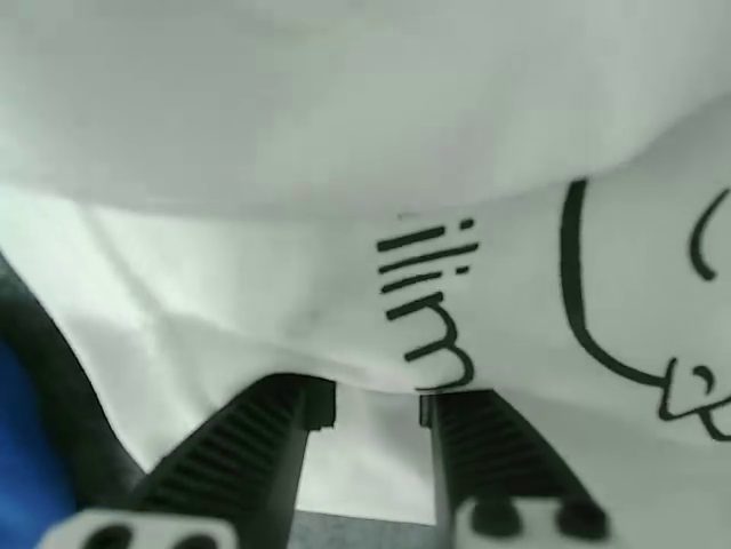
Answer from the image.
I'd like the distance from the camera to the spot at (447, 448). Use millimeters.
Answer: It's roughly 126 millimeters from the lens.
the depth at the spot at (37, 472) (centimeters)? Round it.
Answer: Close to 10 centimeters.
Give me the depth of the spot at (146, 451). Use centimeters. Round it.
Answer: I'd estimate 16 centimeters.
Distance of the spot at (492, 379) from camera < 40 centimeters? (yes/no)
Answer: yes
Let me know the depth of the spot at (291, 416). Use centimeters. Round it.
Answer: The spot at (291, 416) sits about 14 centimeters away.
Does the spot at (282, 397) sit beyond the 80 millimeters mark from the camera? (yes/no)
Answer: yes
